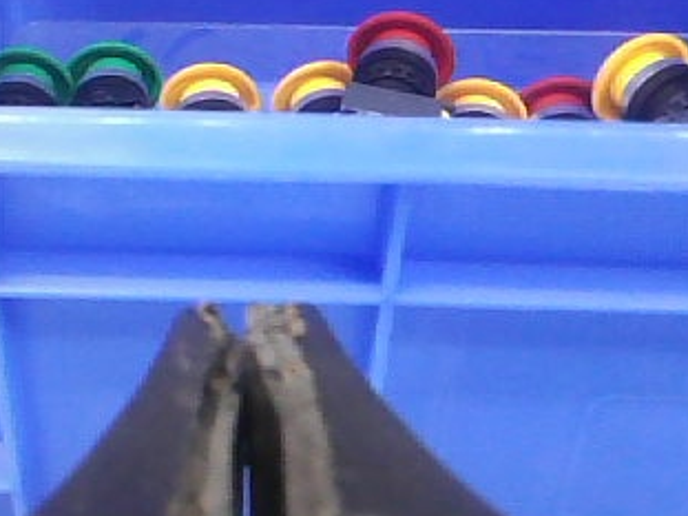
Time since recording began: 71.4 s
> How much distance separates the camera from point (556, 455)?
Somewhere near 207 millimetres.
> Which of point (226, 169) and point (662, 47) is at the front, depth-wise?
Point (226, 169) sits closer.
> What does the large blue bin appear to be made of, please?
Plastic
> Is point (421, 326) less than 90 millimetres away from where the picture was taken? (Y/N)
N.
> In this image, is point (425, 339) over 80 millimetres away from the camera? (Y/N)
Y.
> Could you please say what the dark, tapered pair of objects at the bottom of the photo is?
It is a pair of gripper fingers.
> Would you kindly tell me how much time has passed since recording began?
71.4 s
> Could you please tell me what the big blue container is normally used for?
Storing or carrying items
